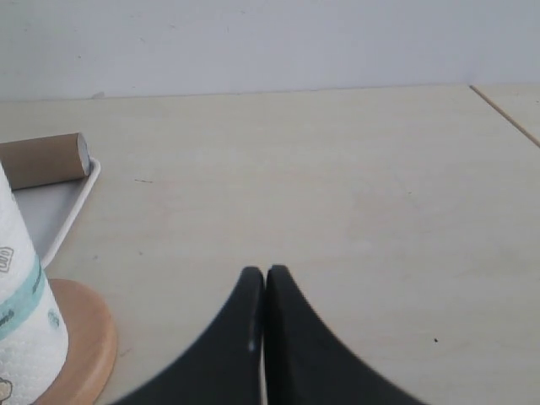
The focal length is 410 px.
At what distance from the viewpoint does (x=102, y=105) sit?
63.3 centimetres

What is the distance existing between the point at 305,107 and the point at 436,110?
7.28 inches

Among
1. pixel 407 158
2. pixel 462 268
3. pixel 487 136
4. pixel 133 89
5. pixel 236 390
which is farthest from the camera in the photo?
pixel 133 89

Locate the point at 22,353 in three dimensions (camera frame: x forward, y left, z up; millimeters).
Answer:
(217, 128, -88)

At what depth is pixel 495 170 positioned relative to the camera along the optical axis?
1.527 ft

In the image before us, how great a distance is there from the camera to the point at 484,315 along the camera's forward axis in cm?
30.7

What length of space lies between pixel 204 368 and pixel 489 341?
0.285 metres

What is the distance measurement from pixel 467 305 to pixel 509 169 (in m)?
0.222

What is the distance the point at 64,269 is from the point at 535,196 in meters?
0.452

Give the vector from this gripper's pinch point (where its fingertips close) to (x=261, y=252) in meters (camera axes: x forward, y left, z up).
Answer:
(0.245, 0.005, -0.028)

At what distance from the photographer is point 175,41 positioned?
1.980 ft

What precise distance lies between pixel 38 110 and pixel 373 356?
1.896 ft

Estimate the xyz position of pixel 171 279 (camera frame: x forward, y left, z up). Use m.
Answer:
(0.342, 0.080, -0.078)

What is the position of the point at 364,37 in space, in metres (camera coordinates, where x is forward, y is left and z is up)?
(0.612, -0.139, 0.216)

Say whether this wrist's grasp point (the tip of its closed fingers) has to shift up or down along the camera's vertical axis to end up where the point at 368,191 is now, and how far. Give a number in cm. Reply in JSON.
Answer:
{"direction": "up", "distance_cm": 2.5}

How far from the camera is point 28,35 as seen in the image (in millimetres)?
589

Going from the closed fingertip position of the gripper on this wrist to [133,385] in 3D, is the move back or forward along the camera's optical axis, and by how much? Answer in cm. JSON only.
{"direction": "forward", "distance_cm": 14.9}

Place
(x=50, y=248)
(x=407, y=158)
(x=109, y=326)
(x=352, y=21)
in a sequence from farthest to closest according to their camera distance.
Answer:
1. (x=352, y=21)
2. (x=407, y=158)
3. (x=50, y=248)
4. (x=109, y=326)

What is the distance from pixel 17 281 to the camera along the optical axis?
201 millimetres

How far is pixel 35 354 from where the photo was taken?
0.744 feet

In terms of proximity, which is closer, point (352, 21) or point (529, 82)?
point (352, 21)

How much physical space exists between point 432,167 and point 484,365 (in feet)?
0.806

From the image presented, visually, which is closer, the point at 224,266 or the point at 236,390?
the point at 236,390

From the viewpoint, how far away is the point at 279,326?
0.085 metres

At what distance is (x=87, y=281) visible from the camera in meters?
0.343

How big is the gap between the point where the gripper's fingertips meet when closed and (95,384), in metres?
0.201

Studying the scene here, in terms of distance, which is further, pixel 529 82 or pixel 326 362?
pixel 529 82
